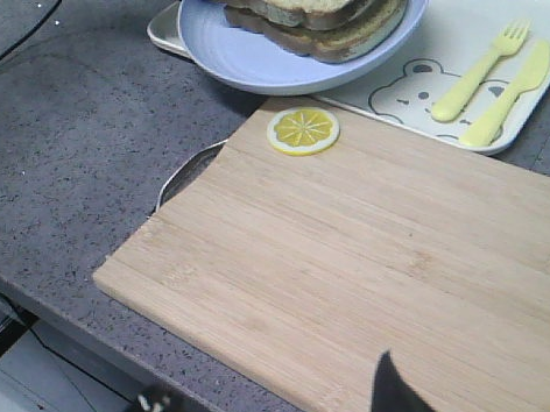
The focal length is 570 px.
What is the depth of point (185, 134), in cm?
50.3
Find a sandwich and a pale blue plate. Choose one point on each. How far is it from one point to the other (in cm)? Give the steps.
Sandwich: at (332, 32), depth: about 49.2 cm
Pale blue plate: at (234, 55), depth: about 53.8 cm
Offset in the image plane: about 8.6 cm
Depth offset = 53.8 - 49.2 = 4.6 cm
Total distance = sqrt(offset in the image plane^2 + depth offset^2) = sqrt(8.6^2 + 4.6^2) = 9.8 cm
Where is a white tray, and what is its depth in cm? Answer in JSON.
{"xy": [457, 29], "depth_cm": 55.8}
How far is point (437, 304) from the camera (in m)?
0.357
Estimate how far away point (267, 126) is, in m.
0.474
